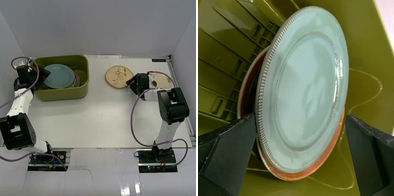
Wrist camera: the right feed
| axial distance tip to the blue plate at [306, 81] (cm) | 7.2 |
